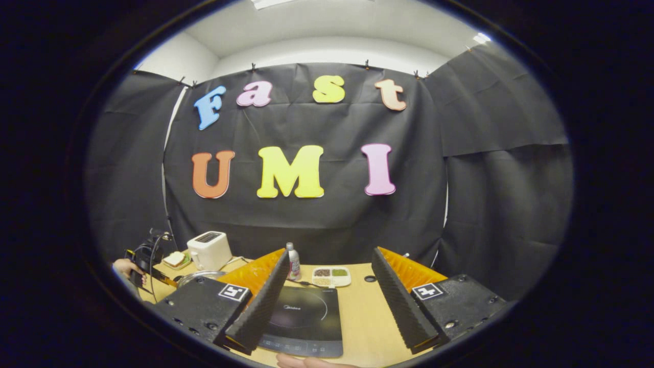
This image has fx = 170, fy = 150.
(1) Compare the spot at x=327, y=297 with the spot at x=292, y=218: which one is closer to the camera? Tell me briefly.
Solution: Looks like the spot at x=327, y=297.
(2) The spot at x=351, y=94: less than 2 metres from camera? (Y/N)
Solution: Y
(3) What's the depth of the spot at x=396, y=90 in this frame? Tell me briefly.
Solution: The spot at x=396, y=90 sits about 0.90 metres away.
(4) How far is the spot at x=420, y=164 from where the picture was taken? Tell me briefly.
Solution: Estimated at 0.86 metres.
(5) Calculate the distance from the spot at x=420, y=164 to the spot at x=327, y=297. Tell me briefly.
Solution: The distance is about 0.89 metres.
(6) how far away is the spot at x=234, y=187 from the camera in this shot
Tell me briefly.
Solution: Close to 0.83 metres.
